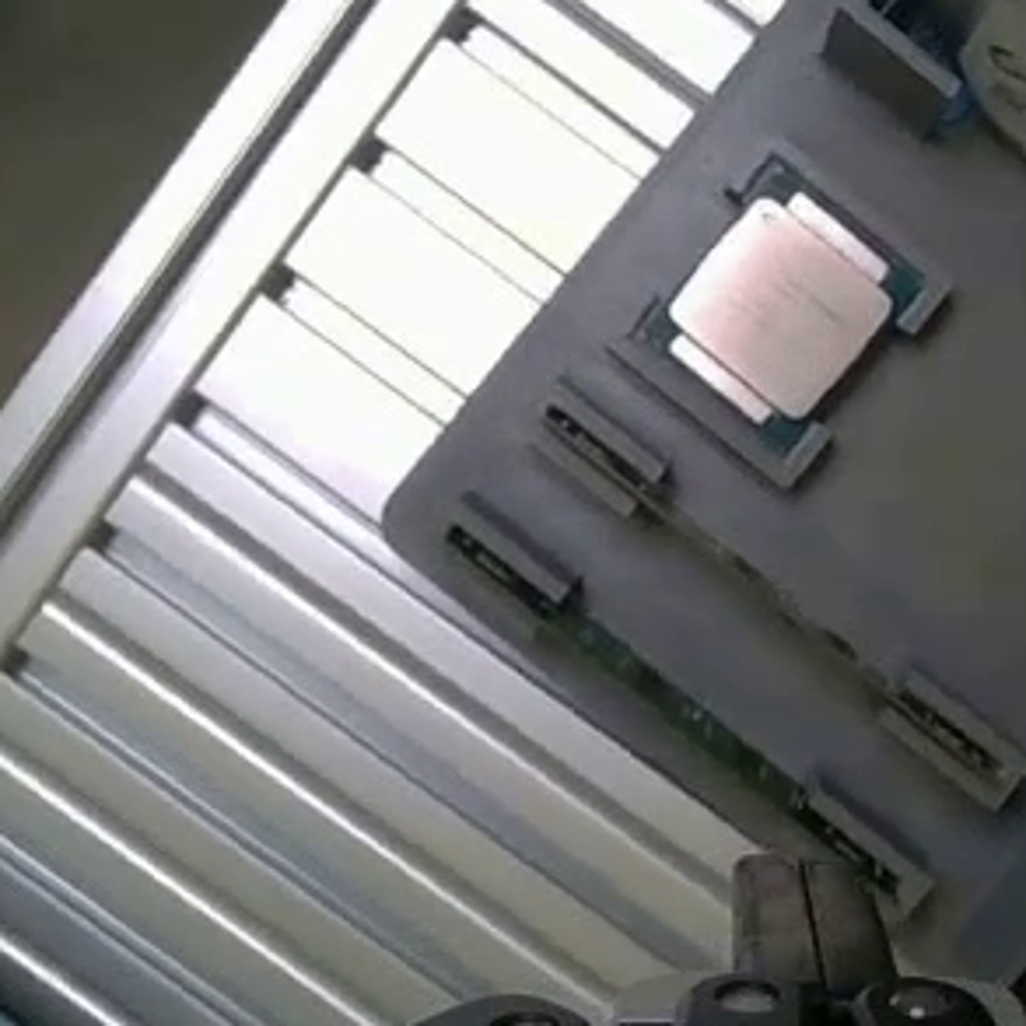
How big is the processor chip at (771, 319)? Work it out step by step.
Real size ≈ 4.8 cm
Edge pixels: (715, 387), (846, 231)
Size in pixels = √((846 - 715)² + (387 - 231)²) = 204 px
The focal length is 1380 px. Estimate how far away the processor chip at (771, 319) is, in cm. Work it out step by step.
Depth = focal length · real size / size in pixels = 1380 · 4.8 / 204 = 32.5 cm
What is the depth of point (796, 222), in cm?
32.5
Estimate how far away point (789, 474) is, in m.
0.332
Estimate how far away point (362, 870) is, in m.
0.362
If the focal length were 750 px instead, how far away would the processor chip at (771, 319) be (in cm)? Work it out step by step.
Depth = focal length · real size / size in pixels = 750 · 4.8 / 204 = 17.6 cm
